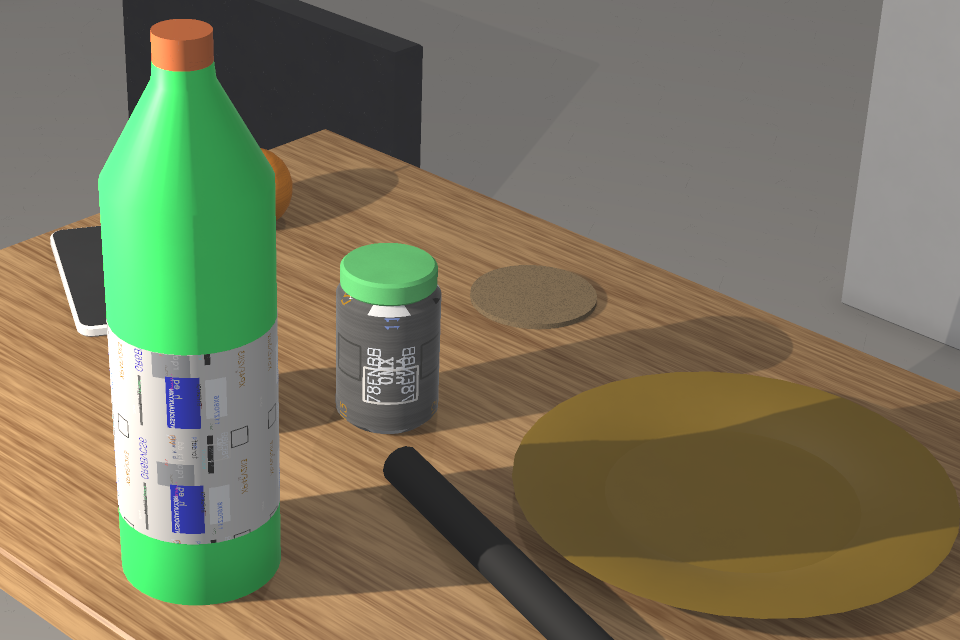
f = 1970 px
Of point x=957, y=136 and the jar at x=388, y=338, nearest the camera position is the jar at x=388, y=338.
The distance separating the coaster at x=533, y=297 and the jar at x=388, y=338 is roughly 0.22 m.
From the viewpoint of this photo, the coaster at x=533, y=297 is 1.38 m away.
